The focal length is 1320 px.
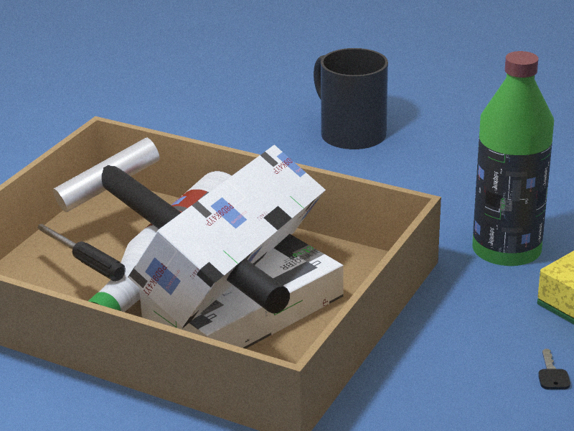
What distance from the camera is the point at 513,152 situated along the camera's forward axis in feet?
4.039

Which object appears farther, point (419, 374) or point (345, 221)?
point (345, 221)

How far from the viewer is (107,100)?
162.6 centimetres

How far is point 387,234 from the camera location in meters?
1.308

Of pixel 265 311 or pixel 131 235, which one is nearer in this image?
pixel 265 311

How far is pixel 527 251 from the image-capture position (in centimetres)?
129.1

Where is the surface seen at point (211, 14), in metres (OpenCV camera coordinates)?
(-0.107, -0.283, 1.856)

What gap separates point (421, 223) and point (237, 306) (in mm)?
192

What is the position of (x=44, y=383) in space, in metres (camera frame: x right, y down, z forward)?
(-0.212, 0.147, 1.152)

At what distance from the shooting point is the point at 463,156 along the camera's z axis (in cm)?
148.7

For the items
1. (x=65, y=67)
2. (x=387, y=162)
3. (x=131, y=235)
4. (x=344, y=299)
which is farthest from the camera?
(x=65, y=67)

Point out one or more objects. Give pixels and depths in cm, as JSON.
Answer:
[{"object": "hammer", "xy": [158, 212], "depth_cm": 123.0}, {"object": "bottle", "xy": [513, 167], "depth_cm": 123.9}]

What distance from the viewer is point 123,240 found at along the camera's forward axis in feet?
4.412

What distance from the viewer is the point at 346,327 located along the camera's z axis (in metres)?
1.112

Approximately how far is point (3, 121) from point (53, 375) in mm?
512

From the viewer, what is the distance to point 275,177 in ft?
4.062

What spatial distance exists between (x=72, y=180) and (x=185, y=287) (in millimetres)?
244

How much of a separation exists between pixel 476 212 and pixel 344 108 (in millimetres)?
250
